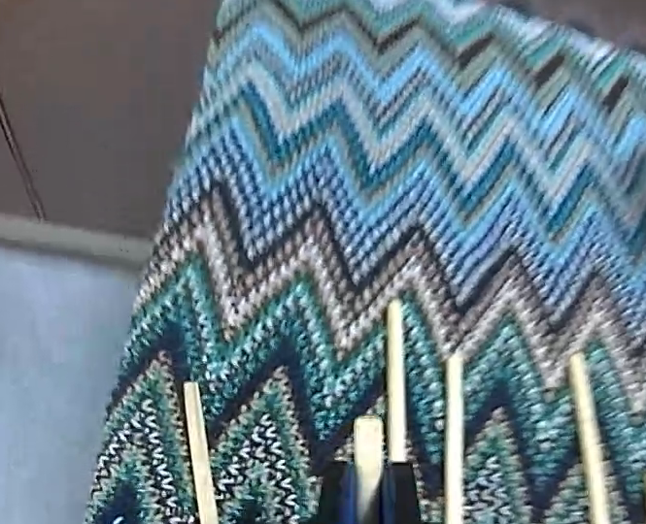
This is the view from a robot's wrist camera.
Estimate the distance from the camera to the spot at pixel (174,417). Report lengths in cm. Roughly is fine.
Answer: Approx. 19 cm.
Is the spot at pixel (215,180) nearer to the point the photo was taken from than the spot at pixel (454,114)? (yes/no)
Answer: Yes.
What's the camera's distance to the spot at pixel (398,352), in cm? Roughly is fine.
Answer: Approx. 21 cm.
I'd like the distance from the camera to the spot at pixel (400,522). Report lengths in cm. Roughly is fine.
Answer: Approx. 10 cm.
How far is the spot at pixel (332,425) from me, looking through this camera, in cm? Roughly is fine.
Answer: Approx. 20 cm.
Tell me the distance between the spot at pixel (215,180) and the spot at pixel (454,114). Report lengths in cm. Roughly is fine.
Answer: Approx. 12 cm.
